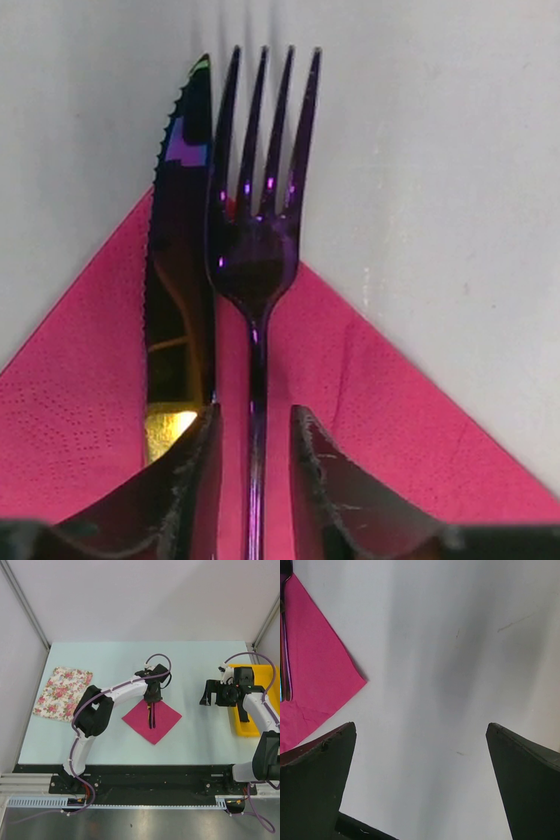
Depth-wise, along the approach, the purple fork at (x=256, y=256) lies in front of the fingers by 3cm.
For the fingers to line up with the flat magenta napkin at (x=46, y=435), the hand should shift 6cm left.
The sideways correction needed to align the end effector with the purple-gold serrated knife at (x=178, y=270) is 2cm left.
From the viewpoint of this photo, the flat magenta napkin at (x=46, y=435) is 16cm away.
